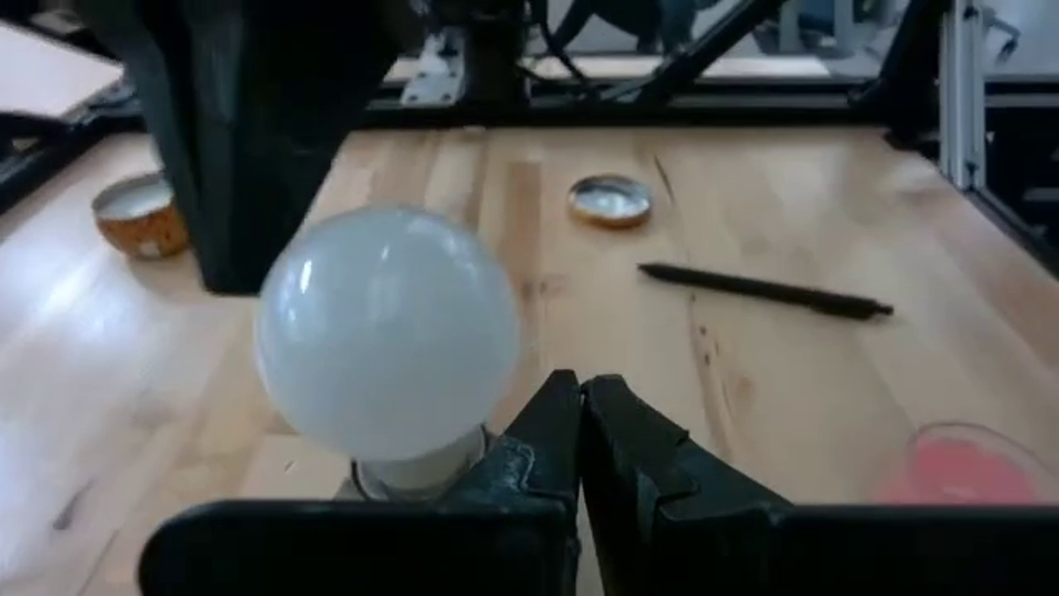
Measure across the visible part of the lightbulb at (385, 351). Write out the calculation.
Real size ≈ 5.1 cm
Edge pixels: (378, 460), (396, 209)
Size in pixels = sqrt((396 - 378)^2 + (460 - 209)^2) = 252 px
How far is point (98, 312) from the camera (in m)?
0.318
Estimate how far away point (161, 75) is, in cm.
11.5
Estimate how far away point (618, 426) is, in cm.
7.8
